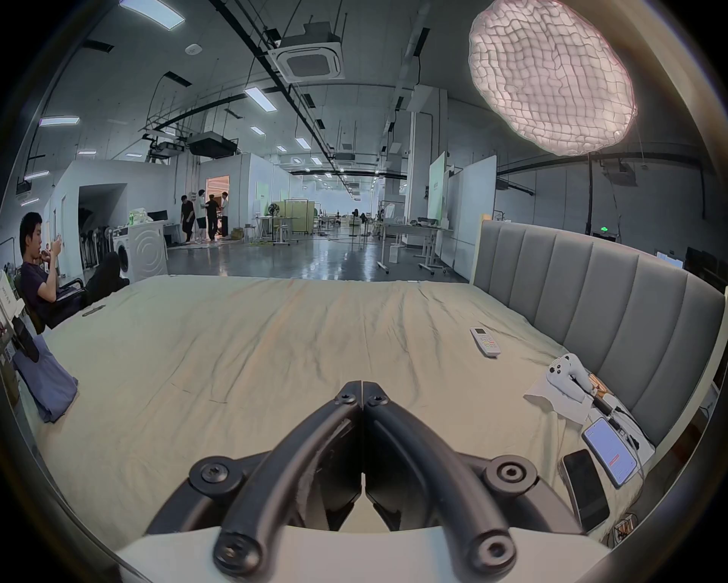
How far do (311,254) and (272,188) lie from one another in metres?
3.957

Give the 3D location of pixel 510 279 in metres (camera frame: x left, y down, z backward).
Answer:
(-0.598, -0.051, -0.752)

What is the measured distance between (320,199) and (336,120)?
2873 millimetres

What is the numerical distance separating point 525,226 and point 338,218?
6272 millimetres

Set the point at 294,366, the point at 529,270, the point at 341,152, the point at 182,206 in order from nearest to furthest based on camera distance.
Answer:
1. the point at 294,366
2. the point at 529,270
3. the point at 182,206
4. the point at 341,152

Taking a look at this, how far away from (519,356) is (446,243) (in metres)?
3.715

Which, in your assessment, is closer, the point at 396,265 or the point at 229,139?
the point at 396,265

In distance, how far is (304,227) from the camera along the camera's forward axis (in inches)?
250.60

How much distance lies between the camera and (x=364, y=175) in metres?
6.338

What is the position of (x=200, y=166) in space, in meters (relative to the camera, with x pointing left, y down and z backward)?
(5.689, -4.342, -5.175)

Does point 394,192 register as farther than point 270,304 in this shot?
Yes

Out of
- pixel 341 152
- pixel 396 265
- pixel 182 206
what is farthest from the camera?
pixel 341 152

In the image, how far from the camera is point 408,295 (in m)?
0.871

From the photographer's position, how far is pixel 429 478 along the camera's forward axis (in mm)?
44

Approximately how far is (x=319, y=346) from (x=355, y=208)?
668.8 cm

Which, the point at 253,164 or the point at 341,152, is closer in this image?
the point at 253,164

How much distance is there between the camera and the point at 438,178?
356.1 centimetres

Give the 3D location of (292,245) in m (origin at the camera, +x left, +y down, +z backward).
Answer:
(1.841, -1.197, -5.221)

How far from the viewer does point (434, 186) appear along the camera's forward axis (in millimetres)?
3760

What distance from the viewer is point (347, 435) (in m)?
0.074

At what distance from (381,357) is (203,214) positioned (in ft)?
26.218

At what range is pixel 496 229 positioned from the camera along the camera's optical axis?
83.7 centimetres

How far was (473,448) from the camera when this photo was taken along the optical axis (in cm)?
24.4
